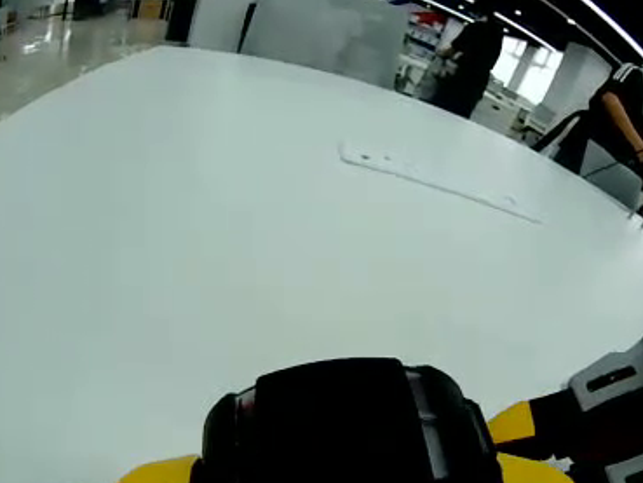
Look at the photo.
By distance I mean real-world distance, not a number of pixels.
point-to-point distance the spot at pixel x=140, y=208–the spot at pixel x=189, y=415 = 6.5 inches
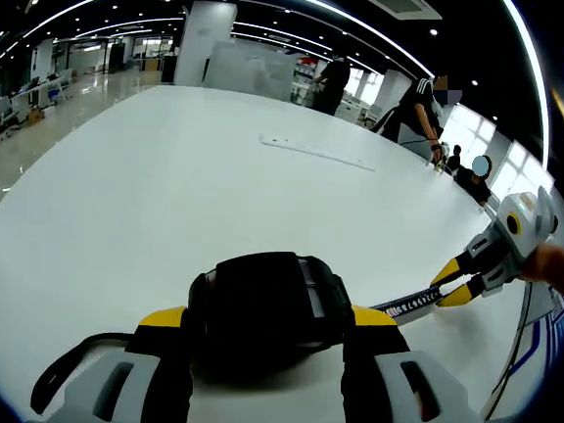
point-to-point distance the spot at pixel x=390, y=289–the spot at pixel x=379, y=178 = 13.2 inches
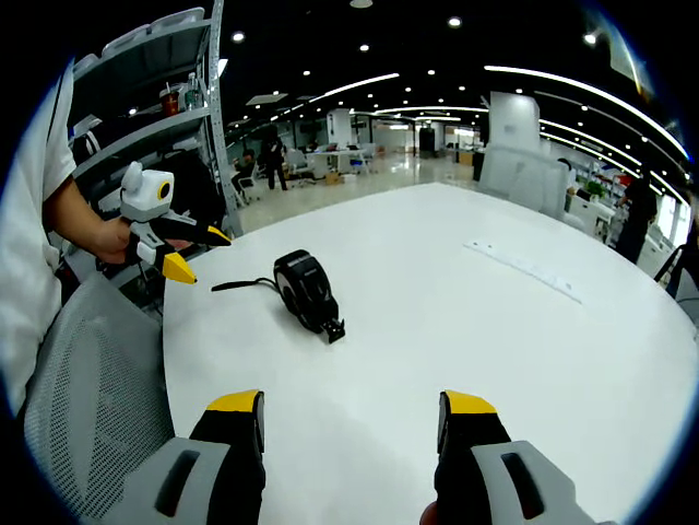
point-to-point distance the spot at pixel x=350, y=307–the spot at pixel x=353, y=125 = 246.1 inches
